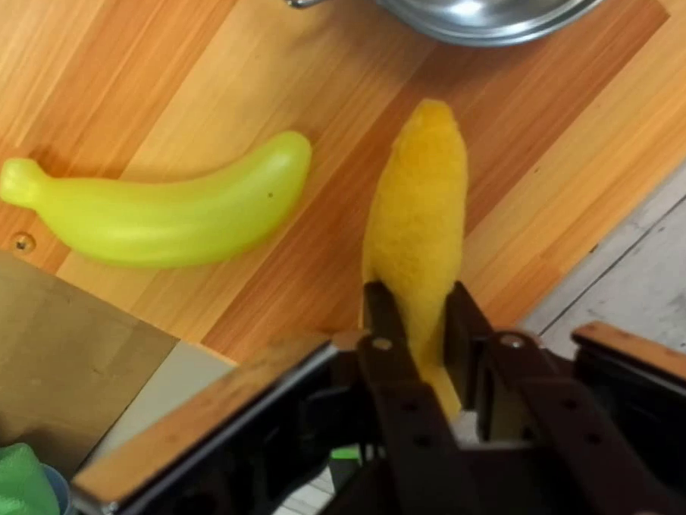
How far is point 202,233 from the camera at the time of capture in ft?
0.585

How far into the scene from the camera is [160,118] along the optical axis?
0.611 ft

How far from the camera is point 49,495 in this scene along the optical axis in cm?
32.5

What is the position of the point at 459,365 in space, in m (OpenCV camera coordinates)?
(0.031, 0.029, 0.147)

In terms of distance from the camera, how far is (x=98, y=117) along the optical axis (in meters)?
0.183

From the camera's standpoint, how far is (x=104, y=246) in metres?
0.175

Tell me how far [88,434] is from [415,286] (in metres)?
0.297

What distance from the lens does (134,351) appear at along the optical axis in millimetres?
341

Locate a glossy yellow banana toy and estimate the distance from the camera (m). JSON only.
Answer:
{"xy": [169, 221], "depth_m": 0.176}

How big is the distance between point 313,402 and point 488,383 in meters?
0.041

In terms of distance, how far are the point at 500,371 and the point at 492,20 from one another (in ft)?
0.365

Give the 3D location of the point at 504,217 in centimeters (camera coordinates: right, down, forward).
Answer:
(6.5, -1.6, 22.6)

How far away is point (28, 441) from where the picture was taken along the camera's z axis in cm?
35.3

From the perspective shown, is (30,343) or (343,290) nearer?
(343,290)

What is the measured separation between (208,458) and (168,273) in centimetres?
13.1

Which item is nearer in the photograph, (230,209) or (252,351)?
(230,209)

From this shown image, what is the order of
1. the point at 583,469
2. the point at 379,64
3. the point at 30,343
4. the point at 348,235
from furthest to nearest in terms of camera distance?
the point at 30,343
the point at 348,235
the point at 379,64
the point at 583,469

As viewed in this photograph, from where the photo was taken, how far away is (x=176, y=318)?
0.222 m
